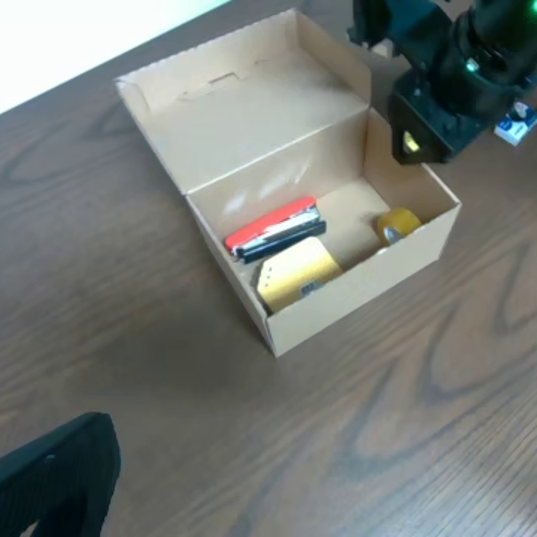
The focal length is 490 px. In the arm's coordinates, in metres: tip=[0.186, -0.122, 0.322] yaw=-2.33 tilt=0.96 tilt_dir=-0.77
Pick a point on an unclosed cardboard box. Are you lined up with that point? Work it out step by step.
Unclosed cardboard box: pixel (264, 132)
Spot straight below the gripper: (326, 511)
Offset right in the image ≈ -0.062 m
Offset up in the image ≈ 0.306 m
Image right, in the arm's axes = (cos(yaw), sin(yaw)) = (cos(-2.33), sin(-2.33)) = (-0.688, -0.725)
Image up, in the arm's axes = (-sin(yaw), cos(yaw)) = (0.725, -0.688)
Move = offset right × image right + offset up × image up = -0.062 × (-0.688, -0.725) + 0.306 × (0.725, -0.688) = (0.265, -0.166) m
Goal = tip + move = (0.186, -0.122) + (0.265, -0.166) = (0.451, -0.288) m
Length of the move = √(0.265² + (-0.166)²) = 0.313 m
Lined up (within 0.02 m)? 0.313 ≥ 0.02, so no
